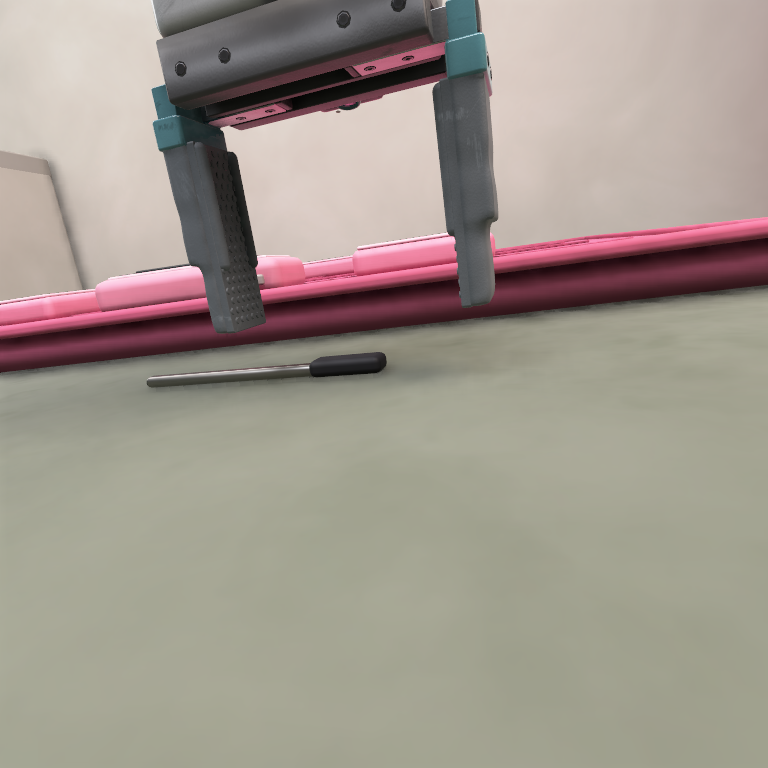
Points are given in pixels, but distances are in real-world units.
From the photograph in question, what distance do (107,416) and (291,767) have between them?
0.20m

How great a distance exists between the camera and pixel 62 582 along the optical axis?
0.290 feet

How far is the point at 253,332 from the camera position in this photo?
1.187 ft

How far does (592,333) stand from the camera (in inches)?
9.30

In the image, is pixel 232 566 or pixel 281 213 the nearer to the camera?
pixel 232 566

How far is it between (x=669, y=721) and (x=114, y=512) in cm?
11.3

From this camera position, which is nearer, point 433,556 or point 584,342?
point 433,556

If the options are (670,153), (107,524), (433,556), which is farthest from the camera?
(670,153)

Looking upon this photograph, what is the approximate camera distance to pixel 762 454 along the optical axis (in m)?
0.10

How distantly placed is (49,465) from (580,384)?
0.567 feet

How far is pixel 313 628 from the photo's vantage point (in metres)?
0.07

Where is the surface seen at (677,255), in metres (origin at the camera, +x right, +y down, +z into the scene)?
(0.178, -0.078, 0.297)

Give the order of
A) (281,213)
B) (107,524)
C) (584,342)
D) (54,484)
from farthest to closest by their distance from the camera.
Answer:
(281,213) > (584,342) > (54,484) > (107,524)

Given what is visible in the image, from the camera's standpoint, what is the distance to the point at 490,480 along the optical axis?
103mm

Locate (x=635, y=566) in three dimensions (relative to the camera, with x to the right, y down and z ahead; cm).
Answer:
(3.7, 2.7, 7.1)

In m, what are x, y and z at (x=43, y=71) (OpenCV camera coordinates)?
(-1.056, -0.969, 1.514)

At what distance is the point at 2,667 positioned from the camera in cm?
6.9

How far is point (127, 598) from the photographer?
81 millimetres

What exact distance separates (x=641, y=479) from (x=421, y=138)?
4.768ft

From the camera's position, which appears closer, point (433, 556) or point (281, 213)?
point (433, 556)

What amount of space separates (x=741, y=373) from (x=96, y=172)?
1.88 meters

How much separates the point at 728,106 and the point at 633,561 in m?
1.58

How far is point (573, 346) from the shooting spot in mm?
215
